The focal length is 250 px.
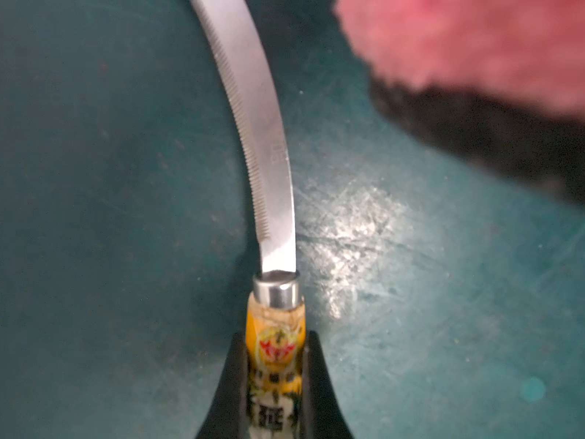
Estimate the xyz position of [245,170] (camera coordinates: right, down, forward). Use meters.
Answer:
(-0.017, -0.016, 0.085)

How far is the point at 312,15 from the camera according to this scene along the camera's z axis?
0.258 feet

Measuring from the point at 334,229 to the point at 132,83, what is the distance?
0.274 ft

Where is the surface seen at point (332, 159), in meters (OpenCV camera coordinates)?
(0.014, -0.020, 0.089)

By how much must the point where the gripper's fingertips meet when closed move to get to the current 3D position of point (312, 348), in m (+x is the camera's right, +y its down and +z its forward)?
(0.015, -0.012, -0.019)

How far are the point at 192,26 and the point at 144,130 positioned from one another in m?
0.035

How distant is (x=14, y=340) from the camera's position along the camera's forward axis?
0.084 meters

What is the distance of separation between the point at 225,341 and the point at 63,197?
7.6cm

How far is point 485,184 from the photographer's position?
98 millimetres

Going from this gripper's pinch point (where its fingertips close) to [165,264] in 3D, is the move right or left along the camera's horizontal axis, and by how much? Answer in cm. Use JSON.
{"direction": "left", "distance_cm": 3.8}

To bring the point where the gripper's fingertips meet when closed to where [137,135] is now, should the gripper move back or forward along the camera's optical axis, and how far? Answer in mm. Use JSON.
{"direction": "back", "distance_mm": 17}

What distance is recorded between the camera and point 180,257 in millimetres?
87

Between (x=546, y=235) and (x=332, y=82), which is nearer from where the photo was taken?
(x=332, y=82)

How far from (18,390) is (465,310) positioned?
17.9 cm

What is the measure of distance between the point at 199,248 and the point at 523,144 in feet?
0.401

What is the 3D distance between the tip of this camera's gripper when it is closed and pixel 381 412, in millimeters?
56

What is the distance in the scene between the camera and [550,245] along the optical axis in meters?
0.106

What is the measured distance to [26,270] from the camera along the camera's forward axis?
0.080 metres

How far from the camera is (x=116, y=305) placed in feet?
0.285

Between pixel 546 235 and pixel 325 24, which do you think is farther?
pixel 546 235

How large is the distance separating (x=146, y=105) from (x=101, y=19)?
27 mm

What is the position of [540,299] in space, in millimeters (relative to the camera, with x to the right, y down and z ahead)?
(100, 30, 110)

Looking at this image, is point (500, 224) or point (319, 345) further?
point (500, 224)

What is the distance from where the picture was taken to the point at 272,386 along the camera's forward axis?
7.1 cm

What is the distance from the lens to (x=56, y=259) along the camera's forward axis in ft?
0.266
